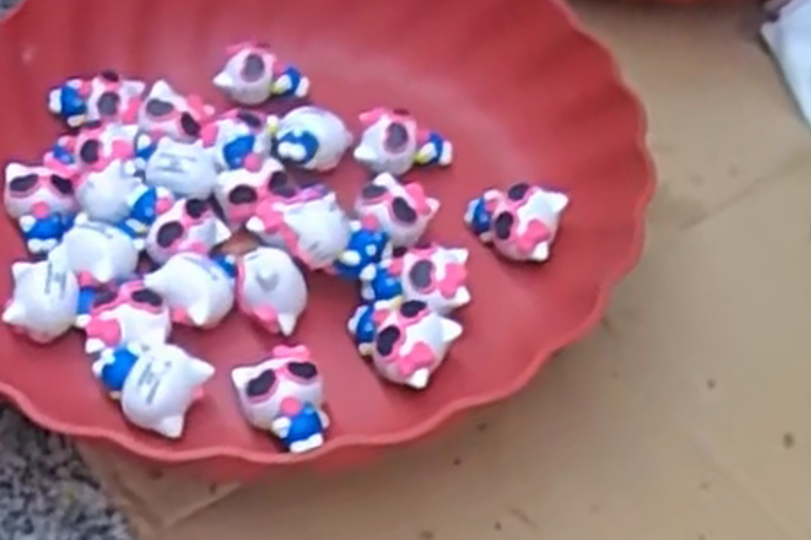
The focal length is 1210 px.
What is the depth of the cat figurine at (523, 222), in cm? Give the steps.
Edge pixels: (464, 217), (561, 217)
Physical size: about 3.3 cm
Apparent size = 561 - 464 = 97 px
Depth = focal length * physical size / apparent size = 1210 * 3.3 / 97 = 41.2 cm
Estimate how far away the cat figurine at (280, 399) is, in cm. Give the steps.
Edge pixels: (276, 346), (316, 448)
Physical size: about 3.3 cm
Apparent size = sqrt((316 - 276)^2 + (448 - 346)^2) = 110 px
Depth = focal length * physical size / apparent size = 1210 * 3.3 / 110 = 36.3 cm
